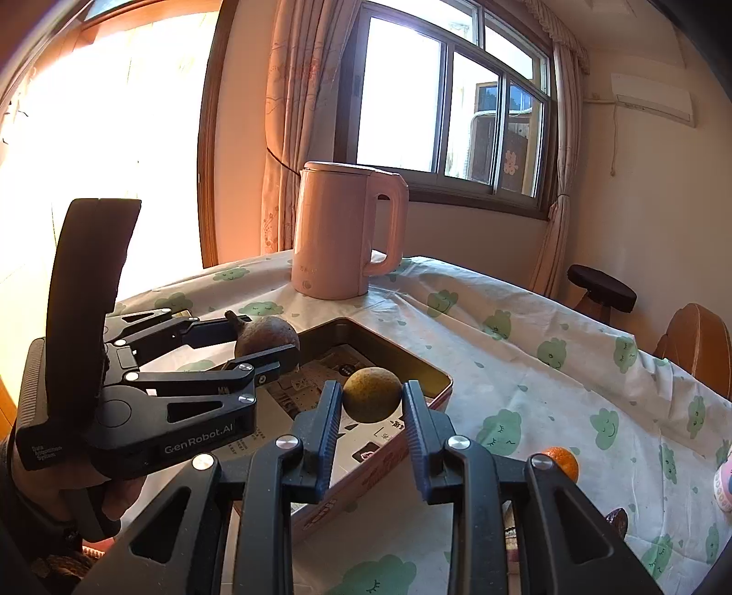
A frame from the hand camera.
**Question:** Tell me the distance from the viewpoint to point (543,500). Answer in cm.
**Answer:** 4.6

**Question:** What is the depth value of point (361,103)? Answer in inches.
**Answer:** 37.8

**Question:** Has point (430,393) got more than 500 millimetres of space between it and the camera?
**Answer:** No

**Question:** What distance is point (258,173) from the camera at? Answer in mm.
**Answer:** 896

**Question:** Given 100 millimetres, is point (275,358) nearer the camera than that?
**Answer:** No

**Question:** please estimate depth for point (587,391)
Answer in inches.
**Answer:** 10.7

